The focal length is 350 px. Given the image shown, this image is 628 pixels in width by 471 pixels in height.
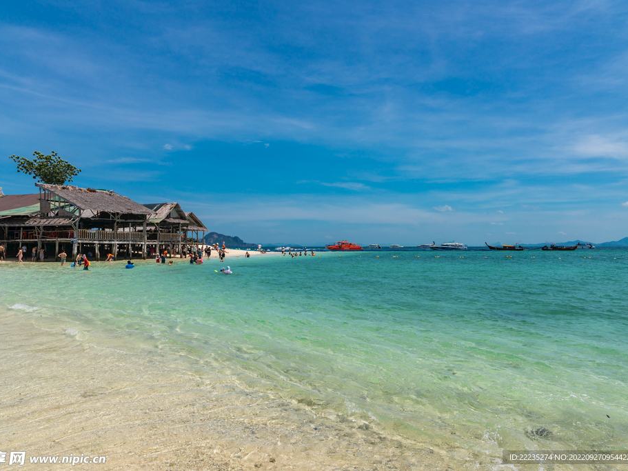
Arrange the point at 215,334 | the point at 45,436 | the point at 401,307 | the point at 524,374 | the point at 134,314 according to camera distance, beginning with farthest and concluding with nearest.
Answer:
the point at 401,307 → the point at 134,314 → the point at 215,334 → the point at 524,374 → the point at 45,436

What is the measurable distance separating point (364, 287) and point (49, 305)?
1624 cm

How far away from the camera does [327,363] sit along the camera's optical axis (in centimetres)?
740

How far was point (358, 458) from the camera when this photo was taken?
3738 millimetres

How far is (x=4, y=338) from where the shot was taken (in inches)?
314

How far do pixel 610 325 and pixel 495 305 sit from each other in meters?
4.41

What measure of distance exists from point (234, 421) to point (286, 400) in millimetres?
1052

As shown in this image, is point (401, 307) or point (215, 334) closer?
point (215, 334)

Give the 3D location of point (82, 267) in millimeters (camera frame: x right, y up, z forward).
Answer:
(-20539, -2840, 31190)

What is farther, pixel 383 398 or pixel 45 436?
pixel 383 398

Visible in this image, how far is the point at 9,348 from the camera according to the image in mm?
7219

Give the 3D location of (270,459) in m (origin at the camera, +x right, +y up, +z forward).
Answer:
(-0.44, -2.29, 3.60)

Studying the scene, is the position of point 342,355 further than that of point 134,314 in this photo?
No

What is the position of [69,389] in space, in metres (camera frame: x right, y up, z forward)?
(-3.64, -2.29, 5.23)

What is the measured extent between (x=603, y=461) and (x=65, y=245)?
47.2 metres

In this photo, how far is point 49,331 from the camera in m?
8.96

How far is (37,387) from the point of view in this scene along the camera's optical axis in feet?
17.1

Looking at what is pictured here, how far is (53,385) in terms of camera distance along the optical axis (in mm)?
5335

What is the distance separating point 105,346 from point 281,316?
5.95 meters

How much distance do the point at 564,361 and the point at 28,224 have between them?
4338cm

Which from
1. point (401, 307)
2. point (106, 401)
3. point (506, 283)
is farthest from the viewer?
point (506, 283)

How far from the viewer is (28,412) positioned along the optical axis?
443cm

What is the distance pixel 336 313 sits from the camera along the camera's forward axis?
13601 mm
